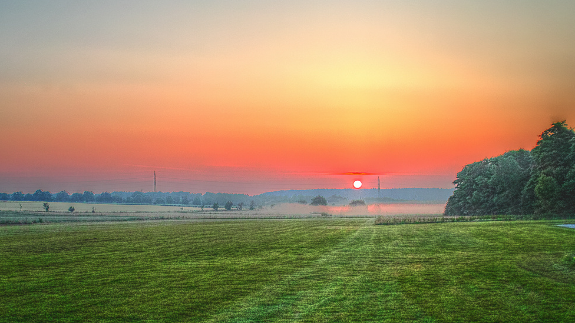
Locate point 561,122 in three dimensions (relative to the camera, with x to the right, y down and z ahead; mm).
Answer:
(32667, -5015, 70468)

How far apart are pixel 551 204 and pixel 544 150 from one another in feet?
29.8

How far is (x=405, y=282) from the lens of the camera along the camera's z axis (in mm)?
17786

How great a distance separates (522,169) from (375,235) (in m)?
48.5

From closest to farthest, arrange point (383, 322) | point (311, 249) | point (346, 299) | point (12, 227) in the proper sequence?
1. point (383, 322)
2. point (346, 299)
3. point (311, 249)
4. point (12, 227)

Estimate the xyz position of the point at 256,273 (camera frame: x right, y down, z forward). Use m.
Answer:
(-1.29, 4.21, 20.28)

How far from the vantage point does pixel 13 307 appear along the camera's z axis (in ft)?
44.3

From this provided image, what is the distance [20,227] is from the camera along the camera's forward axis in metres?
57.4

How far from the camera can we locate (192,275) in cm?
1998

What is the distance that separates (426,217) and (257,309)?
5995 cm

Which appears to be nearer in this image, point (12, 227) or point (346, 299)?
point (346, 299)

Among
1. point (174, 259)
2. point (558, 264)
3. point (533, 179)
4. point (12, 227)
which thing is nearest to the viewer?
point (558, 264)

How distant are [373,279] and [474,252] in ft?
30.6

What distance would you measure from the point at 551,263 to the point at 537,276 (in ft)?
10.7

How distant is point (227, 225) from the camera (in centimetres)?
6350

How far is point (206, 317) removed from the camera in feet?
42.3

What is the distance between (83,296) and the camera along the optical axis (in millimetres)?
15152

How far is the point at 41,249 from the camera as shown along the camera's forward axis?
30019 millimetres

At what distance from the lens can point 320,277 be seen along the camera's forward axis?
62.8ft

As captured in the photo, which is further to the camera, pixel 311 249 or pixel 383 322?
pixel 311 249

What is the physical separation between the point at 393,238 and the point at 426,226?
14.0 meters

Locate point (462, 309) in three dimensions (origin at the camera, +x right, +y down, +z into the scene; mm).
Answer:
(4023, 3485, 13797)

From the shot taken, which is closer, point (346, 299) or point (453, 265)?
point (346, 299)
